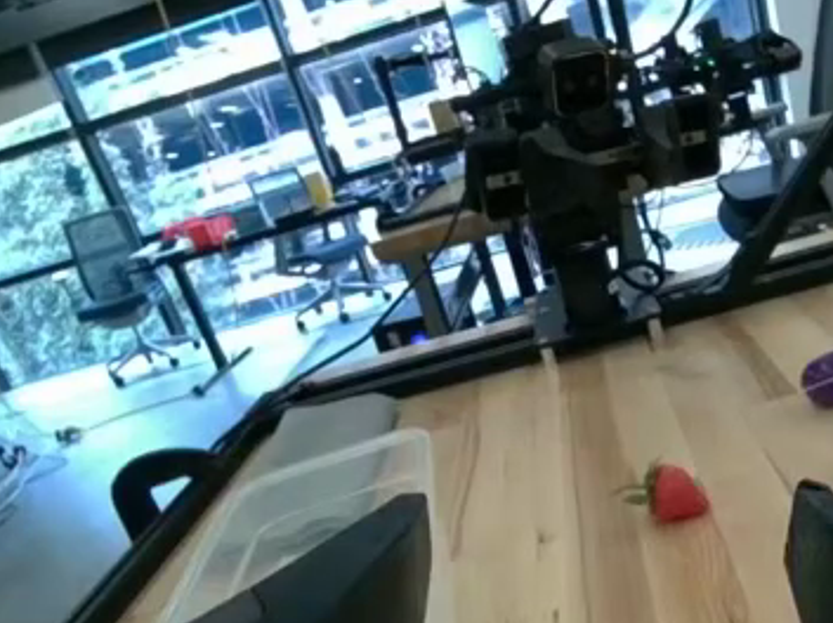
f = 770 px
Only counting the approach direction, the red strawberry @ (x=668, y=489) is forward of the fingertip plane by 0.29m.
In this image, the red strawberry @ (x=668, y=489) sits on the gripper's right.
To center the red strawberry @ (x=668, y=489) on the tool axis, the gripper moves 0.07m right and 0.15m down.
